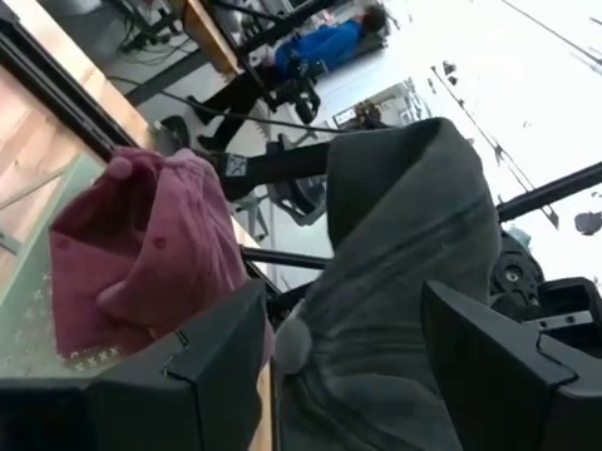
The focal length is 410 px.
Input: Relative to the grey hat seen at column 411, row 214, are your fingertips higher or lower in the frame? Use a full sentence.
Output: In the frame, the fingertips appear lower than the grey hat seen at column 411, row 214.
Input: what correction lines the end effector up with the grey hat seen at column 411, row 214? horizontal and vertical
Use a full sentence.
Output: Before approaching the grey hat seen at column 411, row 214, the arm must first move 2.7 cm to the right and 1.0 cm up.
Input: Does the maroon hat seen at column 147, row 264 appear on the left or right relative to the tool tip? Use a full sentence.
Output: The side of the gripper that the maroon hat seen at column 147, row 264 is on is the left.
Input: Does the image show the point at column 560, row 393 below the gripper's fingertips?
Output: Yes.
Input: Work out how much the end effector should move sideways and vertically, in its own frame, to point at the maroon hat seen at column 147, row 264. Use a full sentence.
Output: The sideways and vertical offset from the gripper's axis to the maroon hat seen at column 147, row 264 is 11.3 cm to the left and 5.4 cm down.
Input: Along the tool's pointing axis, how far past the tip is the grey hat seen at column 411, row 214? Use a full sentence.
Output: The gripper's remaining advance to be level with the grey hat seen at column 411, row 214 is 4.3 cm.
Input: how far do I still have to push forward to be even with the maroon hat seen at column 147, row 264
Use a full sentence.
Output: Counting only the direction the gripper points, the maroon hat seen at column 147, row 264 is ahead of the jaw tips by 13.8 cm.
